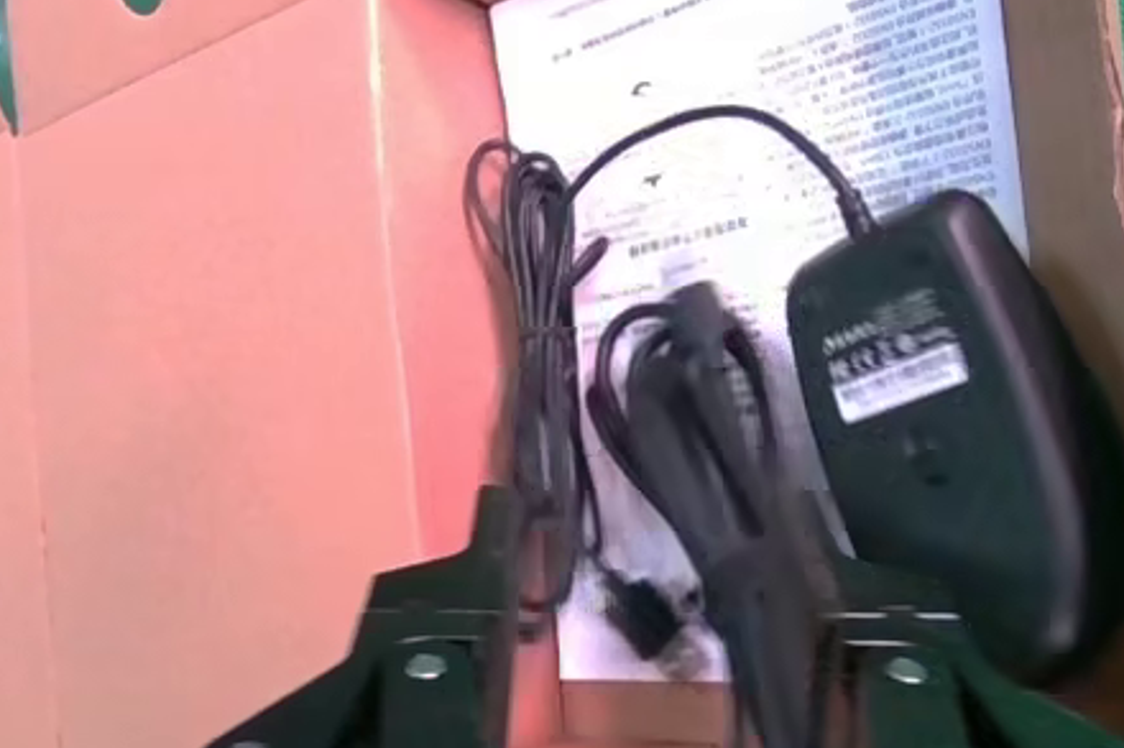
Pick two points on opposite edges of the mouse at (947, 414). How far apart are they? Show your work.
True span ~ 9.5 cm
Edges: (859, 236), (1071, 661)
Apparent span = sqrt((1071 - 859)**2 + (661 - 236)**2) = 475 px
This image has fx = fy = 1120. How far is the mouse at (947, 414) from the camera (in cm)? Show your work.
Distance from the camera = focal length * true span / apparent span = 1120 * 9.5 / 475 = 22.4 cm
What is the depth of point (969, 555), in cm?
22.1
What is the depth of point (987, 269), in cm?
21.6
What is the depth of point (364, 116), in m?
0.306
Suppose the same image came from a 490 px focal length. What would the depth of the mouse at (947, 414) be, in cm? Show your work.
Distance from the camera = focal length * true span / apparent span = 490 * 9.5 / 475 = 9.8 cm
